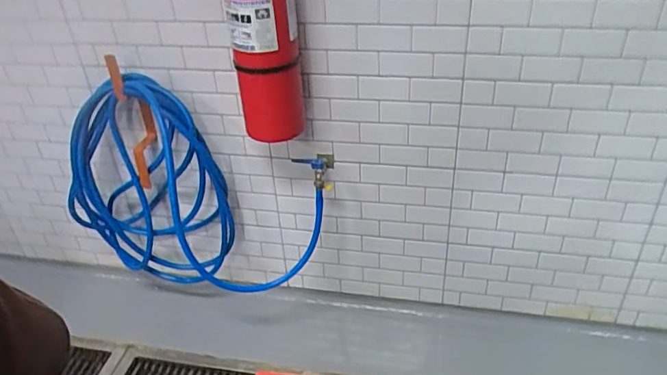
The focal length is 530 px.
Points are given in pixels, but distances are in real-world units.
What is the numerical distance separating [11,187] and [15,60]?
2.039 feet

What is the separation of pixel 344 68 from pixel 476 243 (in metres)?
0.630

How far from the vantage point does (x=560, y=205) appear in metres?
1.418

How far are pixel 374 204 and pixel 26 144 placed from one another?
1.222m

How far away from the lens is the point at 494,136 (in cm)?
133.9

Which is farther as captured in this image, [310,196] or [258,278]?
[258,278]

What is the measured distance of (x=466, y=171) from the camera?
4.691 feet

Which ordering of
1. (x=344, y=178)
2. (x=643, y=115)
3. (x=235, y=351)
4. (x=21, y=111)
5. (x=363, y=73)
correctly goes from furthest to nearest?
1. (x=235, y=351)
2. (x=21, y=111)
3. (x=344, y=178)
4. (x=363, y=73)
5. (x=643, y=115)

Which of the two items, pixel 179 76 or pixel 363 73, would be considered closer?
pixel 363 73

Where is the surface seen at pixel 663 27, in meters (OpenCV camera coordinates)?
(0.682, -0.332, 1.103)

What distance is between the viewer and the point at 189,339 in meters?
2.020

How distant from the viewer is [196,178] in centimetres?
172.0

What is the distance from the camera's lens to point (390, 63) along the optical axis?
137.2cm

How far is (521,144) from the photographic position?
1.334 meters

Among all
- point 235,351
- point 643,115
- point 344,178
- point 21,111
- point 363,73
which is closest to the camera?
point 643,115

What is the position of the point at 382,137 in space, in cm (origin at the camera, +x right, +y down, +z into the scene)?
(13.4, -13.6, 146.3)

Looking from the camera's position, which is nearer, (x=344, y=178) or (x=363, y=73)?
(x=363, y=73)

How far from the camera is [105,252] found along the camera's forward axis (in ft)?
6.675

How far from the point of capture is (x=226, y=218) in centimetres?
176.7

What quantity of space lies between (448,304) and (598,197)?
22.76 inches

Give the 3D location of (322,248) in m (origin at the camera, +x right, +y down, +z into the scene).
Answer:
(-0.037, 0.197, 1.735)

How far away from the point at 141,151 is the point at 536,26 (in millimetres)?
1195

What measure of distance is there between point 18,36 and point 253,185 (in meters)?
0.779
